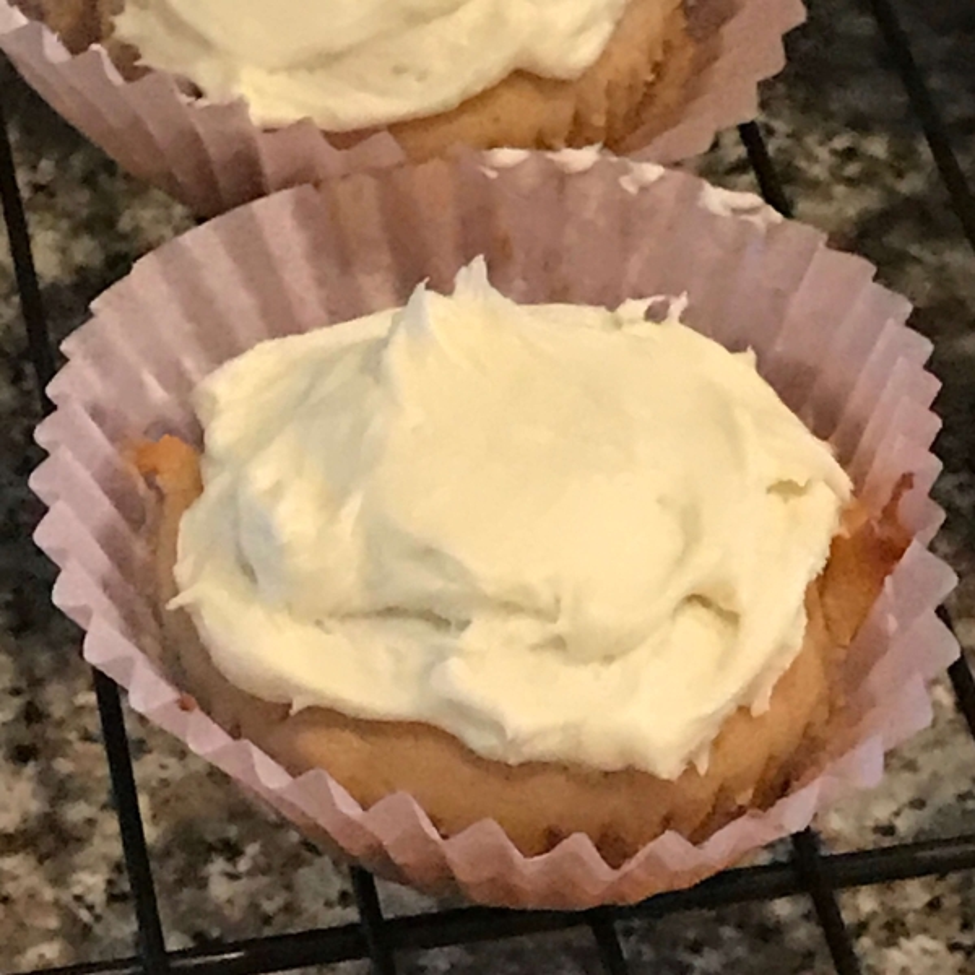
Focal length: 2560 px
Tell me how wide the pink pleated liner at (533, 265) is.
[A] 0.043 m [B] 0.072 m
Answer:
B
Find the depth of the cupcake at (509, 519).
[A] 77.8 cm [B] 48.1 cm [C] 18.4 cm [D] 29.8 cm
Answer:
C
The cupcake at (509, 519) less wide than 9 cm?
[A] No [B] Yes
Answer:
B
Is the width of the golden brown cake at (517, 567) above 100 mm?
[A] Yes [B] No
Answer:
B
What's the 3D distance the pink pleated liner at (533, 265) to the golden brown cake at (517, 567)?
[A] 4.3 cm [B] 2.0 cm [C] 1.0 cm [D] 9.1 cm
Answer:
A
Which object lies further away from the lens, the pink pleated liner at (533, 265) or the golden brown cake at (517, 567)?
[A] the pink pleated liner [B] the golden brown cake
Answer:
A
